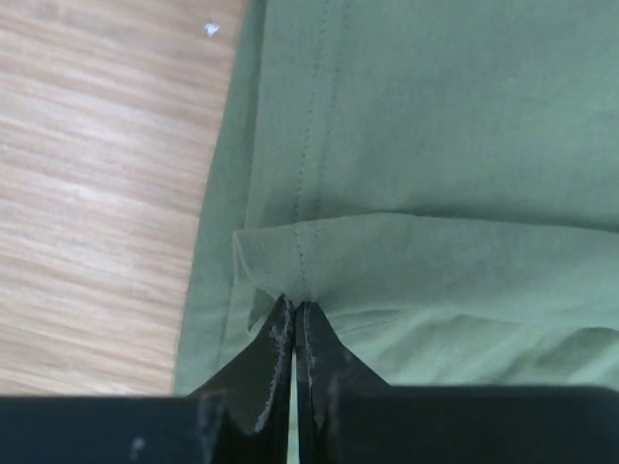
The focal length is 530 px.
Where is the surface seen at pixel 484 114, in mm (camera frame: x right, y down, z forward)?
(54, -36, 163)

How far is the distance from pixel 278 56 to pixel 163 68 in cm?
3.4

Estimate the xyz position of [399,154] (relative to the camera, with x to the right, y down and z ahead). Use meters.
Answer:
(0.028, -0.024, 0.165)

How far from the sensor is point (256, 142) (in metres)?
0.161

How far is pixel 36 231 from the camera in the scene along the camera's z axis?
0.559ft

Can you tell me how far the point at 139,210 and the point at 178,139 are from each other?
2.7cm

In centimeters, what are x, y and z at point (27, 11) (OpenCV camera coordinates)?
(-8.1, -6.3, 15.1)

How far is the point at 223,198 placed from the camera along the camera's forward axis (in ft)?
0.548

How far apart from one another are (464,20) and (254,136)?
71mm

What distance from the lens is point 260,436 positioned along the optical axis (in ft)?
0.137

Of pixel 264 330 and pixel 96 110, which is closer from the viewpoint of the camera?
pixel 264 330

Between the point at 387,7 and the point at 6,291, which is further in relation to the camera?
the point at 6,291

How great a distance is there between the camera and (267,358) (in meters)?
0.101

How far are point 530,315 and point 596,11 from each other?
0.096m

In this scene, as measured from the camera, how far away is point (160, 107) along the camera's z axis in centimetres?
15.9

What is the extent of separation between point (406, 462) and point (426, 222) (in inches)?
5.65

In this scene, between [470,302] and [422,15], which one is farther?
[470,302]

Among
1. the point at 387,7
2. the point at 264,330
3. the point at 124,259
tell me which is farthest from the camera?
the point at 124,259

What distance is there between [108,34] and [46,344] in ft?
0.353

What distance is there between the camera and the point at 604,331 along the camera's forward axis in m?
0.183

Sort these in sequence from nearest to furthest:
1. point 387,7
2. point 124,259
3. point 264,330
point 264,330 → point 387,7 → point 124,259

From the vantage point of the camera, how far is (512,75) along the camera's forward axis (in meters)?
0.160

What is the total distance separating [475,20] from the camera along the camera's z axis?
15.5 centimetres
